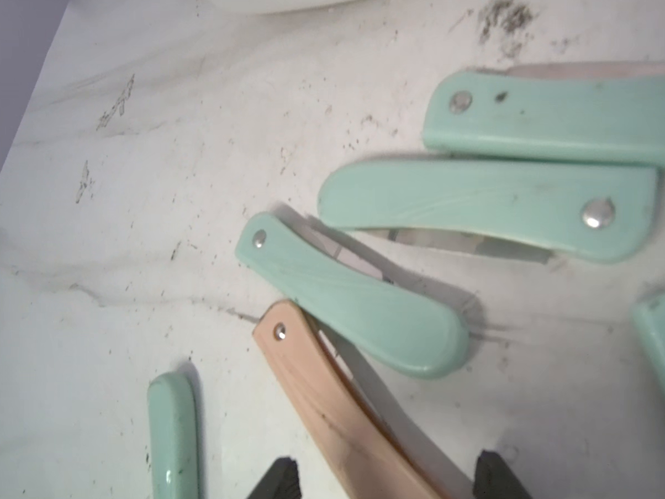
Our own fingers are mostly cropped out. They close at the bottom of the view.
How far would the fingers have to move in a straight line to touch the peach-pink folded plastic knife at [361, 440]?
Around 14 mm, I'd say.
